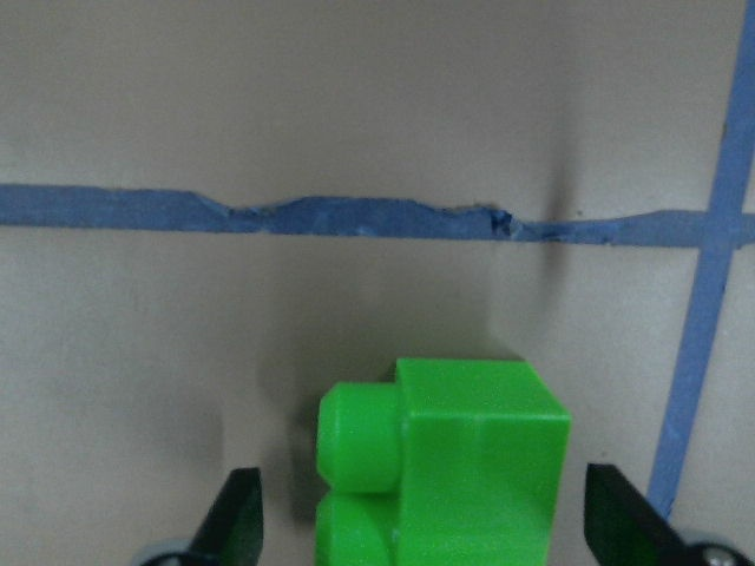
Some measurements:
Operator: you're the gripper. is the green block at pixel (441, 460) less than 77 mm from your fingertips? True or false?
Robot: True
